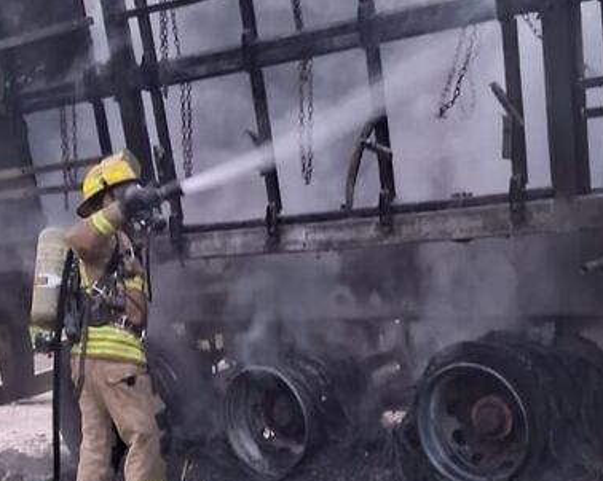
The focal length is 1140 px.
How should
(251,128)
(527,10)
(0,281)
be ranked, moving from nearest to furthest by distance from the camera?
(527,10) < (251,128) < (0,281)

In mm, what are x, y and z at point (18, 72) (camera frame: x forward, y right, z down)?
(7398, -1836, -1091)

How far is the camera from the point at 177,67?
21.6 ft

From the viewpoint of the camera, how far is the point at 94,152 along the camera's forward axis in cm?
715

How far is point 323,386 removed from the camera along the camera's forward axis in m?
6.43

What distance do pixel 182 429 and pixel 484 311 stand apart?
236 cm

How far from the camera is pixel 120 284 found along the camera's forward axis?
5764mm

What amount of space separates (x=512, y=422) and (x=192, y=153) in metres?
2.47

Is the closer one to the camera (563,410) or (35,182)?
(563,410)

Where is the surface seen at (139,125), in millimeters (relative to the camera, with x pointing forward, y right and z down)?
(6828, -970, -692)

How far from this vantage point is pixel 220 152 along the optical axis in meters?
6.63

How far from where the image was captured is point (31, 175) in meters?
7.48

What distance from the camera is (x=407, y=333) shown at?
6504mm

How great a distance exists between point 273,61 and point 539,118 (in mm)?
1552

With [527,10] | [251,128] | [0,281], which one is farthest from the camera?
[0,281]

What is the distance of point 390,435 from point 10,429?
4.25 meters

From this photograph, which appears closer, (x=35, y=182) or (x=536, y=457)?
(x=536, y=457)

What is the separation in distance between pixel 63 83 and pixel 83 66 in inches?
8.2

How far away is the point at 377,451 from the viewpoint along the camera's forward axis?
6405mm

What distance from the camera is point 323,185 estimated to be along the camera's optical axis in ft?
20.7

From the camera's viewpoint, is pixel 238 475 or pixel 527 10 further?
pixel 238 475

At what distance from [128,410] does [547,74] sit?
2632 mm

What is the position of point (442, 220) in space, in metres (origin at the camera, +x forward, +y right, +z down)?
(5.72, 0.71, -0.10)
